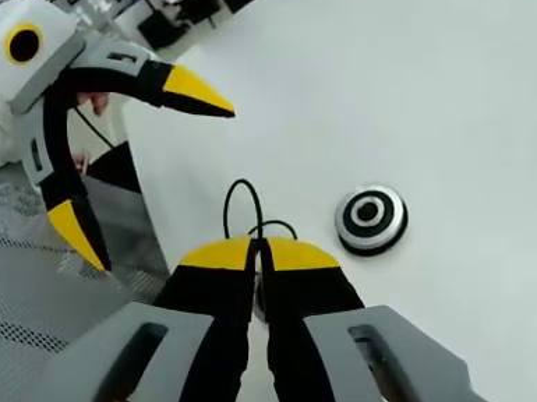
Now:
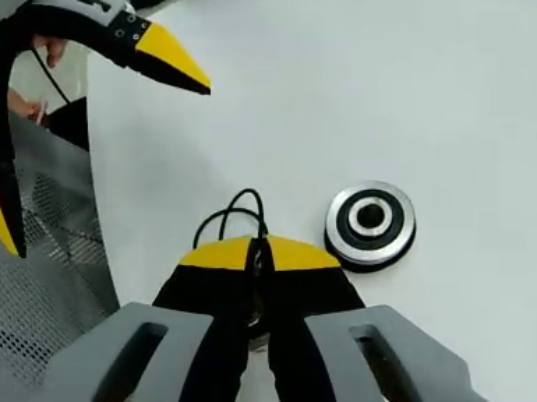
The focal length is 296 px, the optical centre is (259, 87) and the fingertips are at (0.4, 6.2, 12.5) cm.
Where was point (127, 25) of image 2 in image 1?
[153, 71]
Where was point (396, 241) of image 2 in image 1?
[389, 228]
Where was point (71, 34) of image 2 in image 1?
[109, 87]
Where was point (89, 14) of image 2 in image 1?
[120, 68]
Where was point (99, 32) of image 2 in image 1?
[131, 82]
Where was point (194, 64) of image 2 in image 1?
[216, 94]
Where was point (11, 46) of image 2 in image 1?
[61, 105]
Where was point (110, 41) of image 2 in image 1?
[142, 87]
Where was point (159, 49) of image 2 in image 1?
[184, 87]
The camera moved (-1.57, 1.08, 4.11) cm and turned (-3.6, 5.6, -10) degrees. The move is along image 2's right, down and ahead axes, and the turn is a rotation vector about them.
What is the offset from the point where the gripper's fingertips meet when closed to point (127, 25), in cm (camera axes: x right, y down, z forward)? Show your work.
Same point in image 1: (153, 71)
Lens distortion: too large to triangulate
Depth ≈ 15.2 cm
Right of the camera ≈ -7.4 cm
Down from the camera ≈ -3.4 cm
From the fingertips = (right, down, depth) - fingertips = (-7.4, -3.4, 15.2) - (0.4, 6.2, 12.5) = (-7.8, -9.6, 2.7) cm
Would the fingertips close on that exact spot? no
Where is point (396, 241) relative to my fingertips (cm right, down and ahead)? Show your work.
Same point in image 1: (389, 228)
Lens distortion: too large to triangulate
Depth ≈ 10.5 cm
Right of the camera ≈ 5.9 cm
Down from the camera ≈ 6.6 cm
From the fingertips = (right, down, depth) - fingertips = (5.9, 6.6, 10.5) - (0.4, 6.2, 12.5) = (5.5, 0.4, -2.0) cm
Would the fingertips close on that exact spot? no
